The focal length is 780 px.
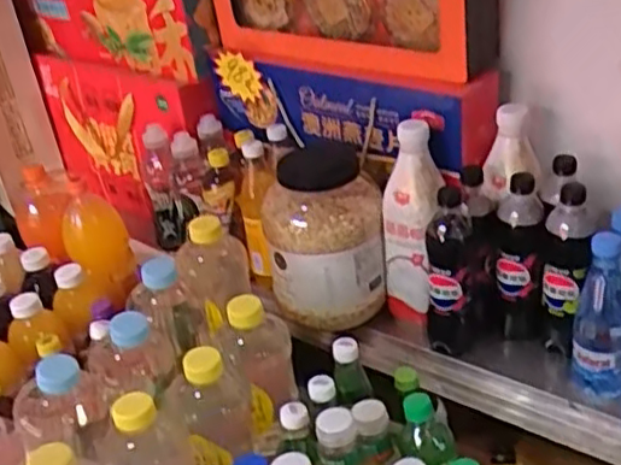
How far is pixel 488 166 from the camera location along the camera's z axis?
40.44 inches

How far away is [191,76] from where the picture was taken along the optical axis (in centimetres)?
130.7

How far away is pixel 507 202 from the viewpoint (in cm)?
100.0

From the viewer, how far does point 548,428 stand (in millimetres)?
1049

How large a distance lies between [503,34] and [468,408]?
0.518 meters

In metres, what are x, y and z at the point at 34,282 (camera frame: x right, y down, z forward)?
(-0.458, 0.083, 1.307)

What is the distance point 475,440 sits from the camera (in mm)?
1129

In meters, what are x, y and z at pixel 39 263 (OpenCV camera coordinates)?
(-0.437, 0.050, 1.269)

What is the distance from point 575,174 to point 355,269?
0.319 meters

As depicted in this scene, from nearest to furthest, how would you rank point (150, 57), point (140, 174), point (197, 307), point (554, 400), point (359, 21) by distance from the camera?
point (197, 307), point (554, 400), point (359, 21), point (150, 57), point (140, 174)

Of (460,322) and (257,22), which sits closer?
(460,322)

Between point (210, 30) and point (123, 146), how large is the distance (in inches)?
13.64

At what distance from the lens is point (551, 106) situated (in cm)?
106.1

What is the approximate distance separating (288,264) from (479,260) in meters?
0.259

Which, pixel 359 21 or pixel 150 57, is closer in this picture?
pixel 359 21

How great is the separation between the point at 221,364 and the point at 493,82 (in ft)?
1.690

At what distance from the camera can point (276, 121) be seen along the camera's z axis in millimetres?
1224

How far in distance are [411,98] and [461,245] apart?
202 millimetres

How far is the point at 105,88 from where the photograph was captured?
1511 mm

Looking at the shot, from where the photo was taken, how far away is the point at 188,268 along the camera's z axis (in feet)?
3.408

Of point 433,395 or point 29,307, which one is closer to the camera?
point 433,395

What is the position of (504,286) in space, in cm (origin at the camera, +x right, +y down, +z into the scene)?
(25.7, 7.1, 103.0)

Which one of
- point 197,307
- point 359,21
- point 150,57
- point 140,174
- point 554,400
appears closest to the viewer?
point 197,307
